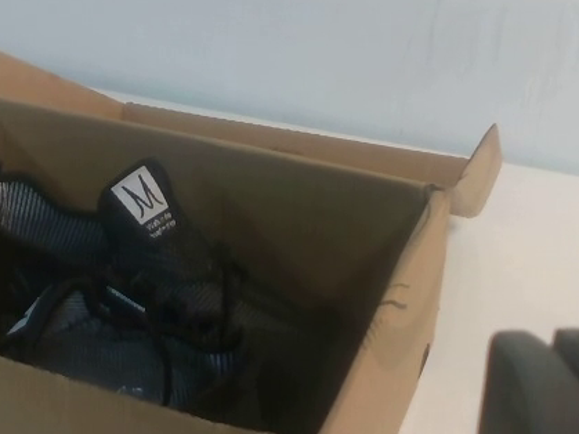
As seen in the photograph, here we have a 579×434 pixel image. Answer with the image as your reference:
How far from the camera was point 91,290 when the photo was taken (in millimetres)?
386

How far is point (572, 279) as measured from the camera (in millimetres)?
601

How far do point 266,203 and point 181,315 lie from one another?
0.293 feet

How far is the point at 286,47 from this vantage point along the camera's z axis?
0.788 metres

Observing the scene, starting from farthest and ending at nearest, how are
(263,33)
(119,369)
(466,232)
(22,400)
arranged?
1. (263,33)
2. (466,232)
3. (119,369)
4. (22,400)

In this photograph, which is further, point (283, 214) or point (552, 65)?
point (552, 65)

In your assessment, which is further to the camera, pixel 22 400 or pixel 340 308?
pixel 340 308

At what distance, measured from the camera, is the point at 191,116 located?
0.722 meters

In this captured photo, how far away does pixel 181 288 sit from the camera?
1.436 feet

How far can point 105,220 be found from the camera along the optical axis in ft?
1.483

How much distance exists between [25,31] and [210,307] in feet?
1.933

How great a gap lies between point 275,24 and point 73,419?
21.21 inches

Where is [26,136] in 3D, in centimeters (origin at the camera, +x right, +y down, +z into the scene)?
(-16.9, -5.2, 52.7)

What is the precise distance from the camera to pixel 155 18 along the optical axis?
82.7 cm

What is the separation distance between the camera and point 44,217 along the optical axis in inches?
18.78

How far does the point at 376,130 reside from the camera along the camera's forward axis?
2.614 ft

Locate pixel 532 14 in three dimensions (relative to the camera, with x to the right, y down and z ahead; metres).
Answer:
(0.193, -0.162, 0.692)

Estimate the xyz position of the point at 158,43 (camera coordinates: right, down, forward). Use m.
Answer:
(-0.133, -0.176, 0.841)

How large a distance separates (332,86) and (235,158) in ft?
1.089

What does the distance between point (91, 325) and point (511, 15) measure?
46.5 centimetres

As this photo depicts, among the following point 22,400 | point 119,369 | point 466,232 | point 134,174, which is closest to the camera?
point 22,400

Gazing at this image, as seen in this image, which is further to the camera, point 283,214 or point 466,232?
point 466,232

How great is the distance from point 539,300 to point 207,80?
16.20 inches
